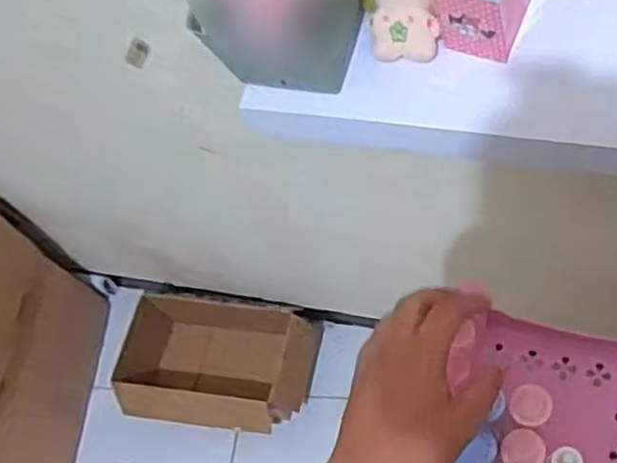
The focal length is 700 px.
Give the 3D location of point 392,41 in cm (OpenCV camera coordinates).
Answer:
(7.4, -15.5, 59.4)

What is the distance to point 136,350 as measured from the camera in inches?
64.06

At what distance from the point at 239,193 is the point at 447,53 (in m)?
0.839

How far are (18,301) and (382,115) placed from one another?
101.4 cm

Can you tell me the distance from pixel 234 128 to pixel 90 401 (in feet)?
2.483

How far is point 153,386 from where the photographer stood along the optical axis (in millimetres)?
1604

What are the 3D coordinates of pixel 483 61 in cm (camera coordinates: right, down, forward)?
(14.6, -14.0, 57.6)

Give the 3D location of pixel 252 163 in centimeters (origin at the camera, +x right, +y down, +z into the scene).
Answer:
(-8.5, -11.6, 133.0)

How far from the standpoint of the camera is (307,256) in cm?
139.9

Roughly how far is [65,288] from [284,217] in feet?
1.596

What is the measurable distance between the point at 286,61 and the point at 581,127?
0.239 meters

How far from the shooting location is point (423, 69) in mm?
597

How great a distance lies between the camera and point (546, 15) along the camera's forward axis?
22.65 inches

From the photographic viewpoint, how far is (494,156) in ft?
3.514

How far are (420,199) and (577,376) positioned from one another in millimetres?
543

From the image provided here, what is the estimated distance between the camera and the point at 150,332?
164.3 cm

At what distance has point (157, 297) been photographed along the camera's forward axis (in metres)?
1.651

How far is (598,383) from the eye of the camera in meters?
0.637
